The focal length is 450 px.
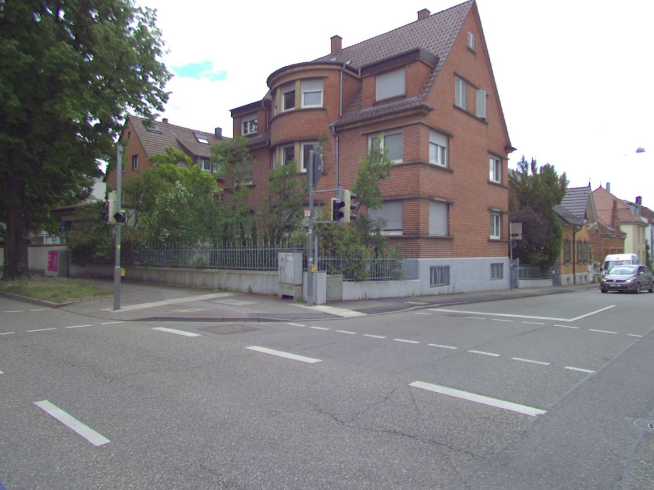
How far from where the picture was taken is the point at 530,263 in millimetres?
29083

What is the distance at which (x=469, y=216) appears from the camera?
2087cm

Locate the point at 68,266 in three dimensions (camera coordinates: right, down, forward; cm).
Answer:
(-1464, 117, 2547)

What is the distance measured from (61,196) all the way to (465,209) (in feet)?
62.4

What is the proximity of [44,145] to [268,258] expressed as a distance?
10820mm

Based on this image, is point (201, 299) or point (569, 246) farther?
point (569, 246)

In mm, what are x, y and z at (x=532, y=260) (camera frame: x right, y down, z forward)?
(12312, 893, 27168)

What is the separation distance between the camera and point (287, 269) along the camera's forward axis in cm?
1319

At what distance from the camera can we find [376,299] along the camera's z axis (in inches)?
593

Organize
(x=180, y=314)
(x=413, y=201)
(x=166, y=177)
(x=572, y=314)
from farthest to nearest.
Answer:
(x=166, y=177), (x=413, y=201), (x=572, y=314), (x=180, y=314)

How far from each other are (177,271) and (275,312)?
7997mm

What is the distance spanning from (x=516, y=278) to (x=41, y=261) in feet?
95.0

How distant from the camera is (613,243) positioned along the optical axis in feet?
155

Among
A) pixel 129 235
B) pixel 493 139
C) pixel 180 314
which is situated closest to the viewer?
pixel 180 314

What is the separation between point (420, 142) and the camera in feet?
57.7

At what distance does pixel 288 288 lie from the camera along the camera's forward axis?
518 inches

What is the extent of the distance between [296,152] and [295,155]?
366 centimetres

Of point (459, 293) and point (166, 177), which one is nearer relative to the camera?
point (459, 293)

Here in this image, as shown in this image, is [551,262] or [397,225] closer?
[397,225]

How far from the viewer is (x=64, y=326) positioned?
10.2 metres

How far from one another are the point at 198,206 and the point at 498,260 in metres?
15.2

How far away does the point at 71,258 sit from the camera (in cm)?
2505

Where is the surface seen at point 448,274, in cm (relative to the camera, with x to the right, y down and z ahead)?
(523, 123, 1941)
